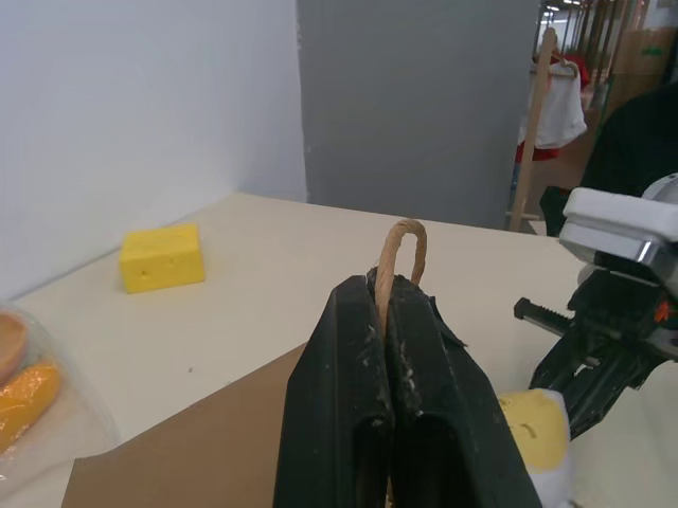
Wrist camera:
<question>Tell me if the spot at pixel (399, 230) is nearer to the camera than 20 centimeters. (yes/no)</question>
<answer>Yes.</answer>
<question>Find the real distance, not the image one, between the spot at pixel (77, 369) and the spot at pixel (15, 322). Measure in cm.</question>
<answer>8.5</answer>
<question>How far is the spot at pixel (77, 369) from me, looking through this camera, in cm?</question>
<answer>41.2</answer>
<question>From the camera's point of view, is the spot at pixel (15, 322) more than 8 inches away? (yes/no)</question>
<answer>Yes.</answer>
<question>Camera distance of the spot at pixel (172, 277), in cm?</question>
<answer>56.2</answer>
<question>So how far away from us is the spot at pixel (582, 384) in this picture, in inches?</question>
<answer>8.7</answer>
